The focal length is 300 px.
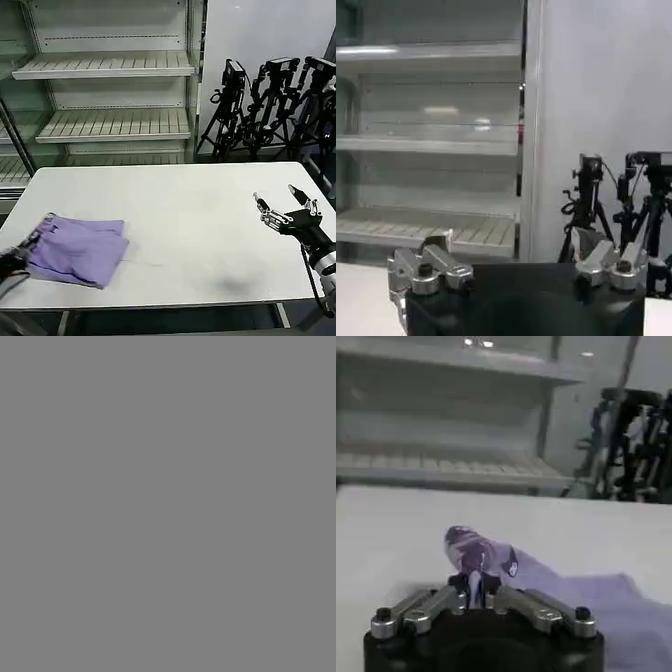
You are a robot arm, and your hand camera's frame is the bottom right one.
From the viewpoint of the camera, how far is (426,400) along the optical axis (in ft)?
4.044

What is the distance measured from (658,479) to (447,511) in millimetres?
1182

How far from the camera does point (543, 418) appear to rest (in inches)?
54.83

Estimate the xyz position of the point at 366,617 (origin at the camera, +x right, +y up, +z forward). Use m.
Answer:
(-0.134, -0.112, 0.276)

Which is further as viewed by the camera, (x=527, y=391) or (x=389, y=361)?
(x=527, y=391)

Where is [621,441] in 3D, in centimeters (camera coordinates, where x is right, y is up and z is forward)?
(46.0, 25.0, 129.5)

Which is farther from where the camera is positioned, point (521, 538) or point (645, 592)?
point (521, 538)

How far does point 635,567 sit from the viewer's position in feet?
1.553

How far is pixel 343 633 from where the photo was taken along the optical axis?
0.251 m

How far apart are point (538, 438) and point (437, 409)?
476 mm

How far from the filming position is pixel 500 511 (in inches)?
23.25

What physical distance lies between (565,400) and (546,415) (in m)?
0.106

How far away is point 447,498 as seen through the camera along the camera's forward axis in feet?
1.998

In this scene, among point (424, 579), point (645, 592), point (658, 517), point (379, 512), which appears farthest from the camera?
point (658, 517)

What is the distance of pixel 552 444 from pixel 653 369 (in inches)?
30.54

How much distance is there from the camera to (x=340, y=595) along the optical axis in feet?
0.963

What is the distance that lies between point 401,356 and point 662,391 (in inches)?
60.16

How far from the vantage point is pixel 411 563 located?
0.373m

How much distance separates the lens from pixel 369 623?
0.270 metres

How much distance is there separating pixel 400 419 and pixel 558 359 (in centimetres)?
70.8

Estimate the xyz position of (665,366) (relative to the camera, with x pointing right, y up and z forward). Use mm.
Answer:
(853, 736, 1774)

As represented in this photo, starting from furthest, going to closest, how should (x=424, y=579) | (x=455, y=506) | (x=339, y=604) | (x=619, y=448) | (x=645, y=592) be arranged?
1. (x=619, y=448)
2. (x=455, y=506)
3. (x=645, y=592)
4. (x=424, y=579)
5. (x=339, y=604)

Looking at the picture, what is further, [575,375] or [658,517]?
[575,375]
